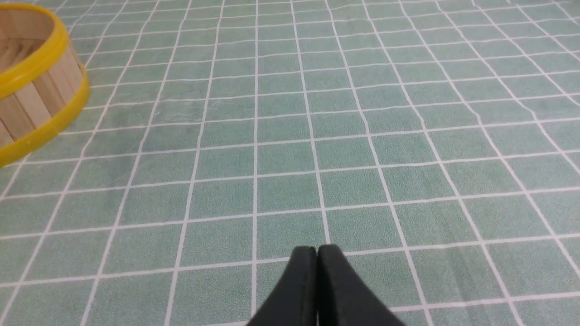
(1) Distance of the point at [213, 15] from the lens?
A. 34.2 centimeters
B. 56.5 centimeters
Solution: B.
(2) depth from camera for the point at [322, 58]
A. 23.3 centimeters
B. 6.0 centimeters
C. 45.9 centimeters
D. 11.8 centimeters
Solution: C.
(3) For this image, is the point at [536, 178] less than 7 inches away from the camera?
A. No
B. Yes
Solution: A.
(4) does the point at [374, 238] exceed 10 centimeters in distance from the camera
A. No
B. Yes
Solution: B.
